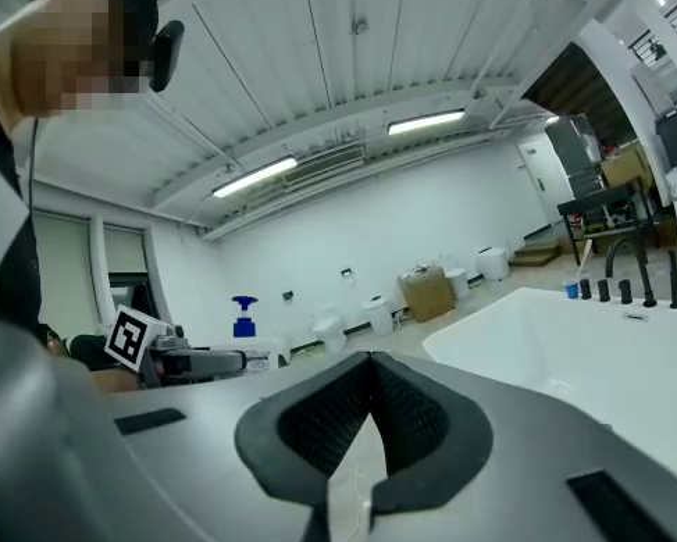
[request] Can you tell me whether the point at (366, 280) or the point at (516, 285) is closer to the camera?
a) the point at (366, 280)
b) the point at (516, 285)
[reply] b
[request] How much further from the camera does the point at (465, 293) appear to be than the point at (460, 338)?
a) 2.85 metres
b) 4.29 metres
c) 1.89 metres
d) 1.25 metres
[reply] c
[request] Who's farther from the camera here, the point at (287, 231) or the point at (213, 132)?
a) the point at (287, 231)
b) the point at (213, 132)
[reply] a
